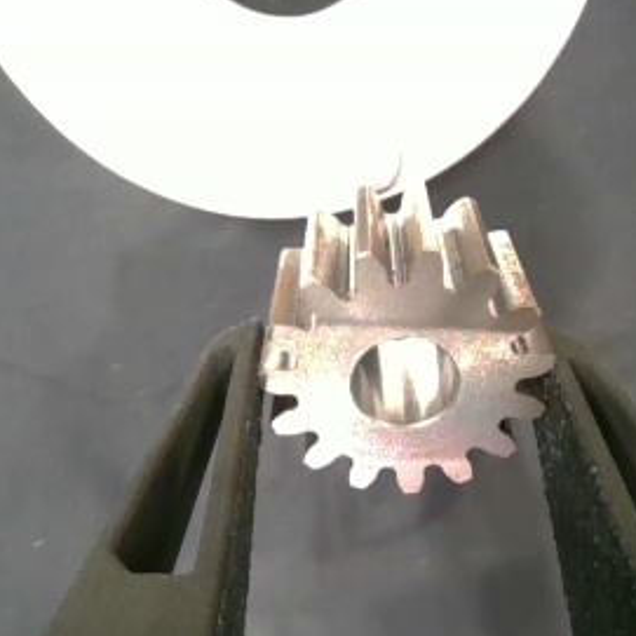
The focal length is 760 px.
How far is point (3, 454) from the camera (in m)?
0.210
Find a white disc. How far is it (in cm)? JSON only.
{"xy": [249, 111], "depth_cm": 17.0}
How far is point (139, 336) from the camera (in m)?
0.199
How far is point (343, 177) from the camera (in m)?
0.177
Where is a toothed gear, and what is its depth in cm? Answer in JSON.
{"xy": [402, 289], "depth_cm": 10.2}
